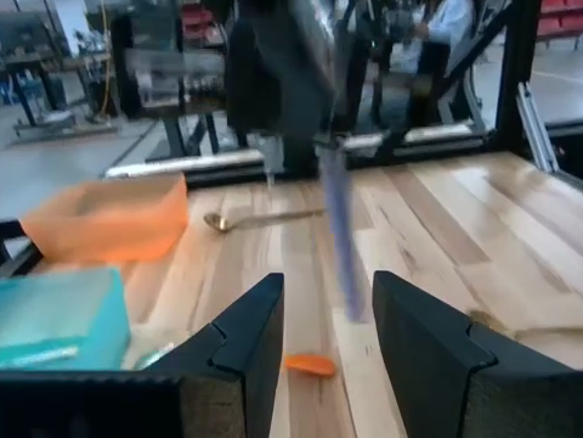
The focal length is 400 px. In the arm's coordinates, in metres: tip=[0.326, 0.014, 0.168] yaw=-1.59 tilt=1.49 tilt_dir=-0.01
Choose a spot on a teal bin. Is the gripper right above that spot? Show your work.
Teal bin: at (37, 321)
Going straight down, the gripper lands: below the picture
Error right in the picture ≈ -0.279 m
Error up in the picture ≈ 0.205 m
Picture right, in the arm's axes = (cos(yaw), sin(yaw)) = (cos(-1.59), sin(-1.59)) = (-0.019, -1.000)
Picture up, in the arm's axes = (-sin(yaw), cos(yaw)) = (1.000, -0.019)
Move = error right * picture right + error up * picture up = -0.279 * (-0.019, -1.000) + 0.205 * (1.000, -0.019) = (0.210, 0.275) m
Goal = tip + move = (0.326, 0.014) + (0.210, 0.275) = (0.536, 0.289) m
Length of the move = sqrt(0.210^2 + 0.275^2) = 0.346 m
Lined up (within 0.02 m)? 0.346 >= 0.02, so no
